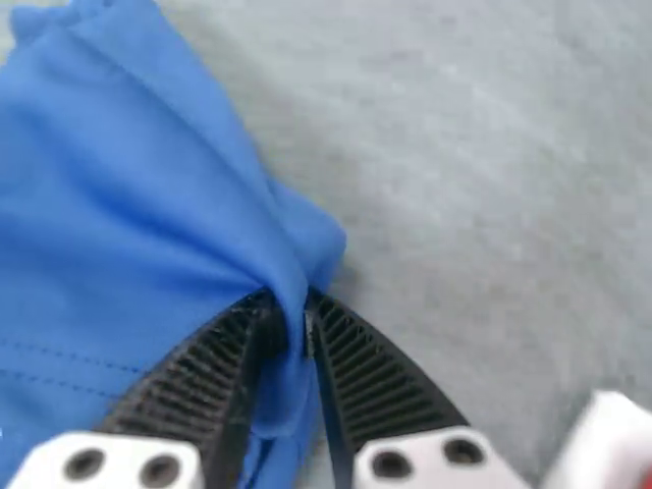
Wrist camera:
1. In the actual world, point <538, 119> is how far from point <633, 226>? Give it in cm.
5.3
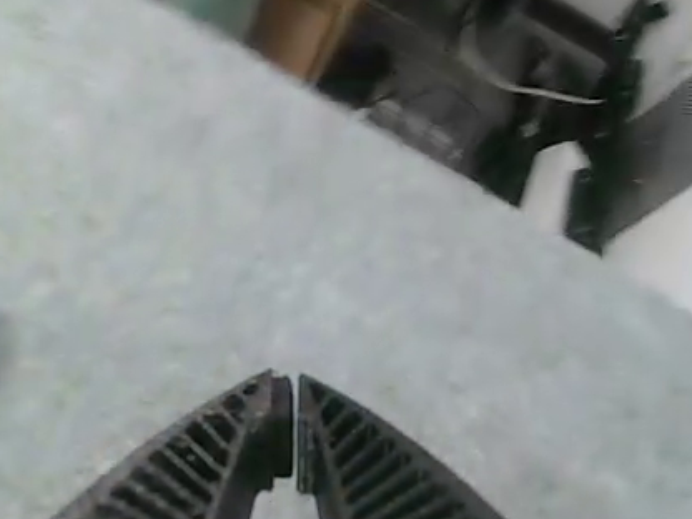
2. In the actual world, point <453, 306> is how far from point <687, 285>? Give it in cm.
62.4
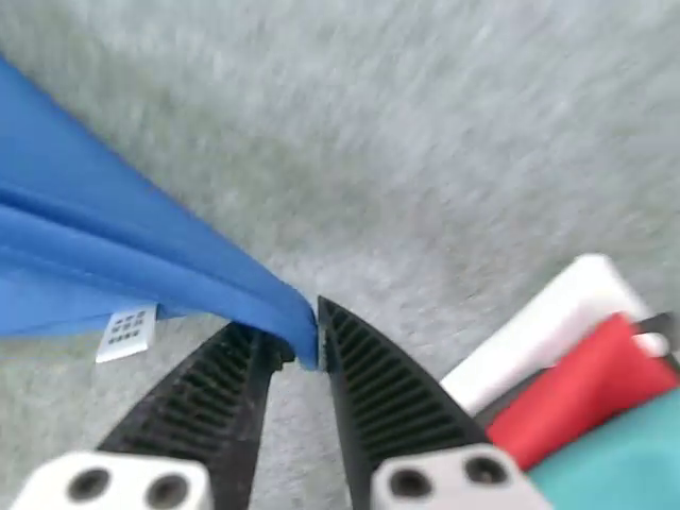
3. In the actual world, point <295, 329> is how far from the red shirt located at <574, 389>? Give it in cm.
11.7
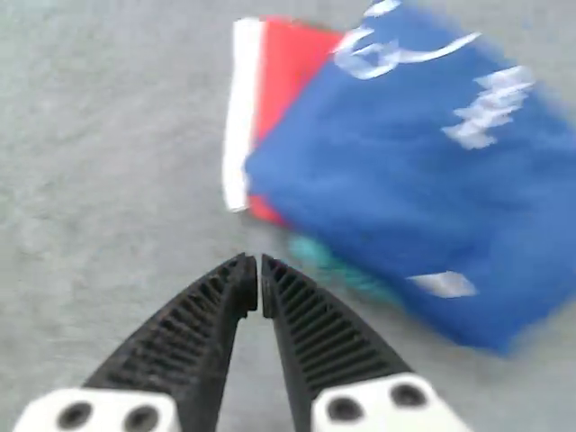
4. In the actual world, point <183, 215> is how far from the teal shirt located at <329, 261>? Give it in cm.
9.7
